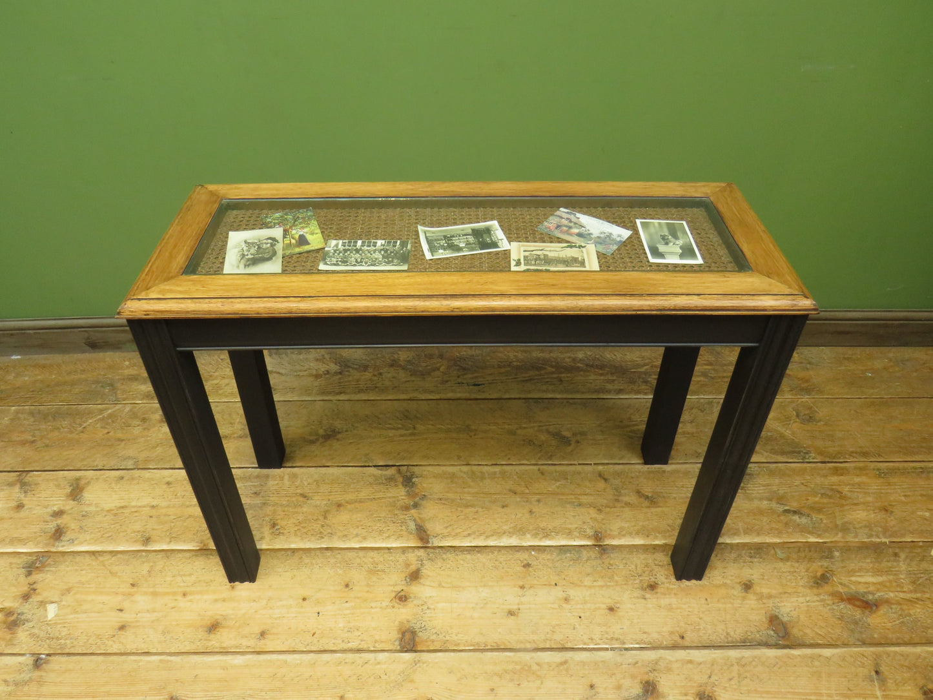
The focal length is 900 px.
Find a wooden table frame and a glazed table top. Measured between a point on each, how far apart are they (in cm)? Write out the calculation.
Wooden table frame: pixel (465, 322), depth ~ 132.9 cm
Glazed table top: pixel (482, 276), depth ~ 135.6 cm
Offset in the image plane ~ 7.6 cm
Depth offset = 135.6 - 132.9 = 2.7 cm
Total distance = sqrt(offset in the image plane**2 + depth offset**2) = sqrt(7.6**2 + 2.7**2) = 8.1 cm
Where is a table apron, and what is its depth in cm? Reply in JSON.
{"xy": [459, 332], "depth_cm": 134.1}
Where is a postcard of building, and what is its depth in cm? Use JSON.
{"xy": [554, 257], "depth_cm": 142.0}
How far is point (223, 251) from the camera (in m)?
1.429
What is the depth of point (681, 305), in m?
1.297
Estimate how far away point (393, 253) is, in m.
1.425
